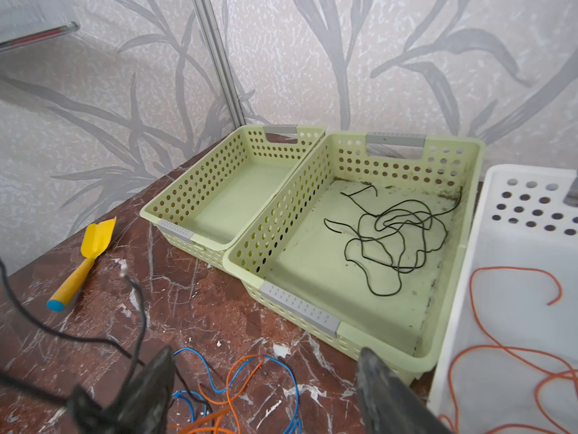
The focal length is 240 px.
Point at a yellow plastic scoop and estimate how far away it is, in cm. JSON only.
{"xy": [99, 232], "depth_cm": 51.8}
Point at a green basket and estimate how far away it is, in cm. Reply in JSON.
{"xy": [292, 268], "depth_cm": 34.4}
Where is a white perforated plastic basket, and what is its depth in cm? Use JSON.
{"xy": [530, 231], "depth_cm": 27.7}
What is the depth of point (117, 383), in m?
0.298
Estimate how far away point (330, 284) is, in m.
0.312
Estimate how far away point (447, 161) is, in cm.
33.5
